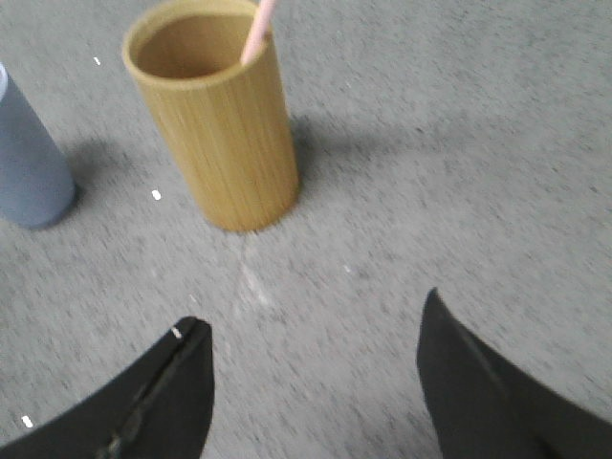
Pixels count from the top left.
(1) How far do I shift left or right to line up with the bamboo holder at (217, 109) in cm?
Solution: left 4.9
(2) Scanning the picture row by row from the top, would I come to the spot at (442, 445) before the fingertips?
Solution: no
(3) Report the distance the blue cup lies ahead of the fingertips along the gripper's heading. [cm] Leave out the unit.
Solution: 22.0
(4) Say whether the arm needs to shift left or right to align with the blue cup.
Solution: left
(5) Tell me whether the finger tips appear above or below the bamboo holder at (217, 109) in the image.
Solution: below
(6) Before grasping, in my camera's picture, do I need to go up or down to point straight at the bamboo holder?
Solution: up
